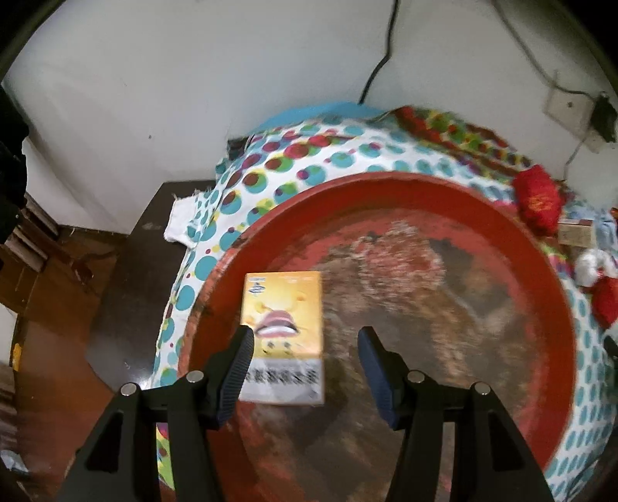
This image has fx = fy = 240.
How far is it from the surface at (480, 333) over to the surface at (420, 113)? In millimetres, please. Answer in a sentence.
I'd say 283 mm.

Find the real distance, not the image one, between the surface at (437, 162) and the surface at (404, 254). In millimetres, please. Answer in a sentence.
The distance is about 141 mm.

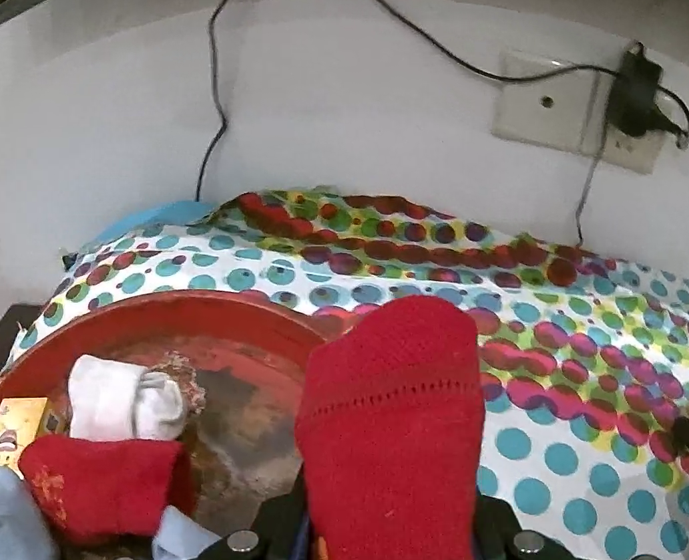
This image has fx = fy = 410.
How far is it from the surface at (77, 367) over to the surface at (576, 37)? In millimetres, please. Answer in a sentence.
I'd say 447 mm.

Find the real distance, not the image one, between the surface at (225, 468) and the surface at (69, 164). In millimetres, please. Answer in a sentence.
The distance is about 433 mm.

